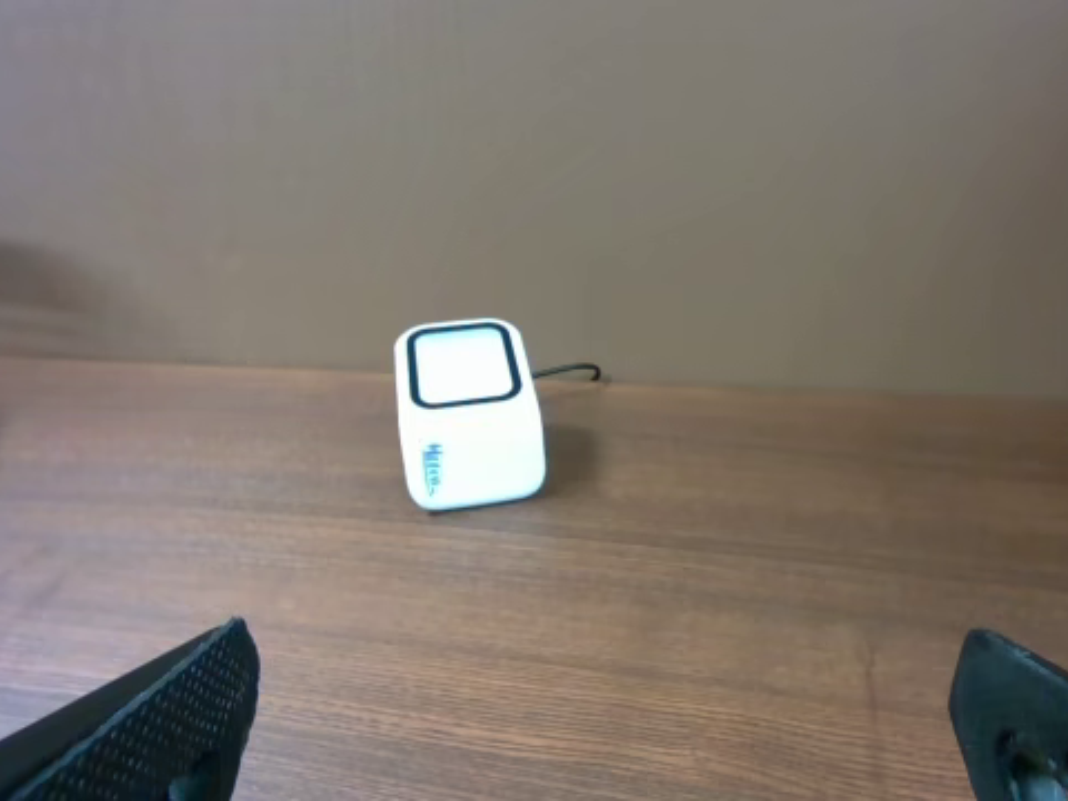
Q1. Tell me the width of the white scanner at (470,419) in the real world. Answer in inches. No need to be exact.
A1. 3 in.

